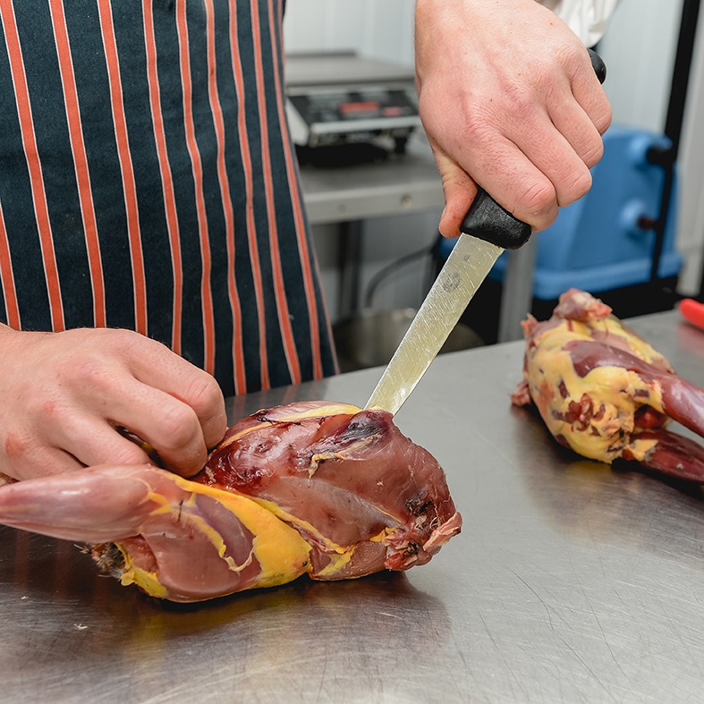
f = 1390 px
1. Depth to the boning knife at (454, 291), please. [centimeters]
Depth: 84.0 cm.
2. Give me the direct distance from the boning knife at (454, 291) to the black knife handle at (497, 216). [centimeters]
Straight line: 5.3 cm.
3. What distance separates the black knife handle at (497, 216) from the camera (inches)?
33.2 in or so.
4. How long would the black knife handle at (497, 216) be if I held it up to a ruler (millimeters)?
Around 131 mm, longest side.
